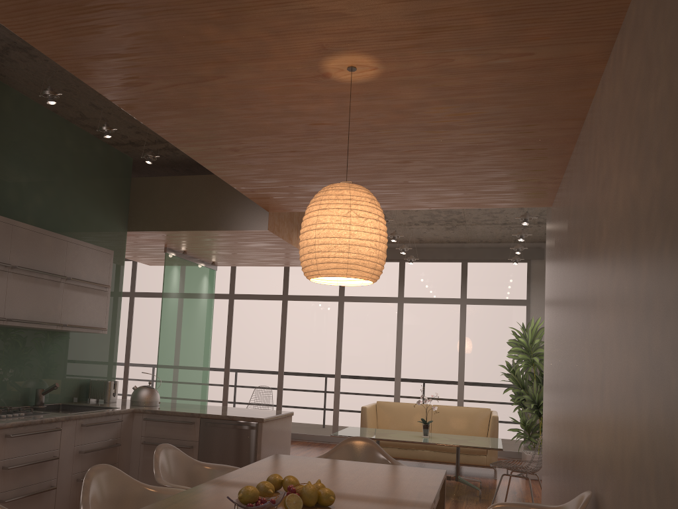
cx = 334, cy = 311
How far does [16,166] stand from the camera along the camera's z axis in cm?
464

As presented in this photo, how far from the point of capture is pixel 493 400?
9.20m

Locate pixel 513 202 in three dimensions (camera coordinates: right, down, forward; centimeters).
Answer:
(151, -92, 493)

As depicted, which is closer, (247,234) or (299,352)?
(247,234)

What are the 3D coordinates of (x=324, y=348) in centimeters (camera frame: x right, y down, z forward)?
(-17, 63, 999)

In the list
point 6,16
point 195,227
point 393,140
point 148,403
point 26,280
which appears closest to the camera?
point 6,16

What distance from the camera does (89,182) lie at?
5477 millimetres

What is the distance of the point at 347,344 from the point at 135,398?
5.05 m

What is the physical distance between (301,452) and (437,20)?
7166mm

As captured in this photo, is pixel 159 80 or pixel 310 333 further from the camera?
pixel 310 333

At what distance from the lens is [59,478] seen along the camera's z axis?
4193 mm

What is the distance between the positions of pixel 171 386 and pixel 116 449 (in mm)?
2241

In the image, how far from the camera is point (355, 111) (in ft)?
10.8

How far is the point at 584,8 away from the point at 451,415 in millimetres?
6462

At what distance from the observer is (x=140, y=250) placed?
715 cm

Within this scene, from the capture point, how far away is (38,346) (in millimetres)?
4917

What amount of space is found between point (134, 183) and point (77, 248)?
5.08 feet

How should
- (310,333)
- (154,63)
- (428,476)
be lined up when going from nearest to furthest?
1. (154,63)
2. (428,476)
3. (310,333)

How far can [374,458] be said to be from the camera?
161 inches

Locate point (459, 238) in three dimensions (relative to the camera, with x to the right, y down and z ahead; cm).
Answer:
(198, -114, 924)

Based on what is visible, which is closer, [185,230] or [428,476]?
[428,476]

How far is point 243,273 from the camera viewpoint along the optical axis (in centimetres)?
1050

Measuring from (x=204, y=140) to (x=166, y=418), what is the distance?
7.84 ft
